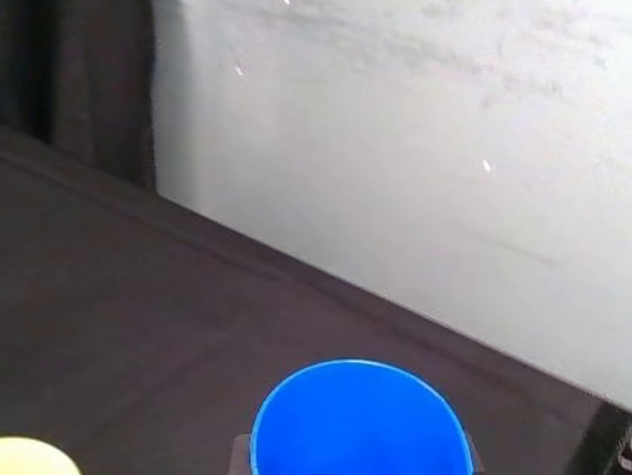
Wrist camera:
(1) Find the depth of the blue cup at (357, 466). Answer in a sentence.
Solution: In this image, the depth of the blue cup at (357, 466) is roughly 18.4 centimeters.
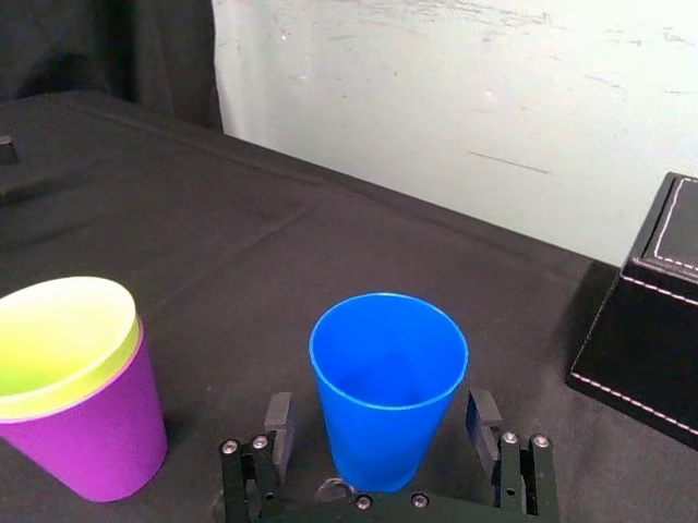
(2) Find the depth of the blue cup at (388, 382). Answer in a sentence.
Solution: In this image, the depth of the blue cup at (388, 382) is roughly 22.7 centimeters.
